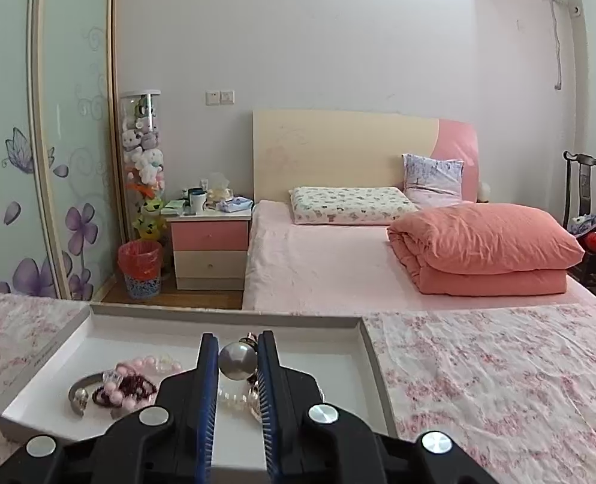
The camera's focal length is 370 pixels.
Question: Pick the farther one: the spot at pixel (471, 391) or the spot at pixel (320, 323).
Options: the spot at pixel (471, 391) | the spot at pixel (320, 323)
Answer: the spot at pixel (320, 323)

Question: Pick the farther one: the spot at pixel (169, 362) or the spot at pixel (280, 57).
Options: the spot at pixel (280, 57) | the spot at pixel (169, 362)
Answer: the spot at pixel (280, 57)

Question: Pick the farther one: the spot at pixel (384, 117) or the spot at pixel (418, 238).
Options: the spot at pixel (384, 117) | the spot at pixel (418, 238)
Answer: the spot at pixel (384, 117)

